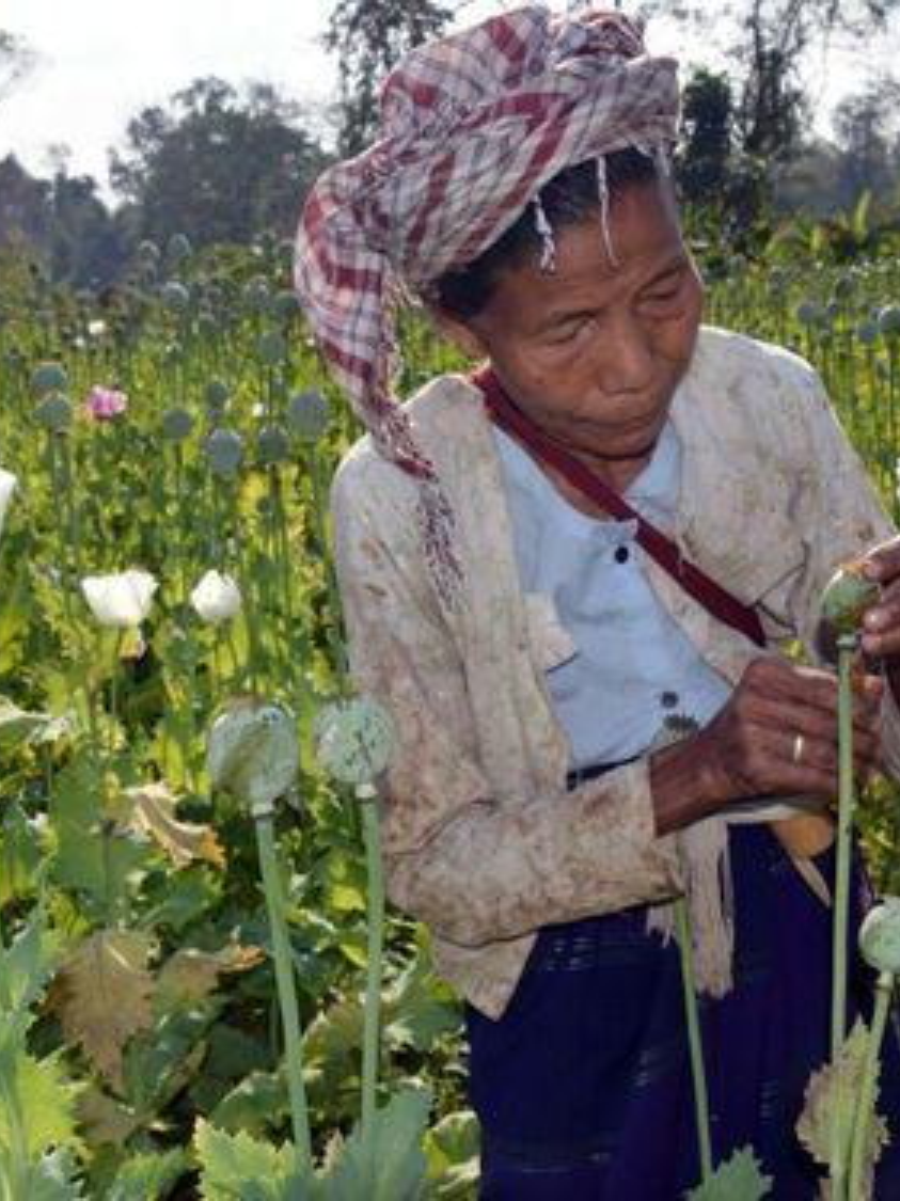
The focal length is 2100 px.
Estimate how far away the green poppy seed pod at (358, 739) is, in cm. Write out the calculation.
Endpoints: (359, 695), (359, 795)
True span ≈ 5.6 cm
Span in pixels = 795 - 695 = 100 px
Depth = focal length * true span / span in pixels = 2100 * 5.6 / 100 = 117.6 cm
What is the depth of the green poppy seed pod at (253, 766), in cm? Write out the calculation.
Endpoints: (252, 702), (252, 815)
True span ≈ 6.2 cm
Span in pixels = 815 - 702 = 113 px
Depth = focal length * true span / span in pixels = 2100 * 6.2 / 113 = 115.2 cm
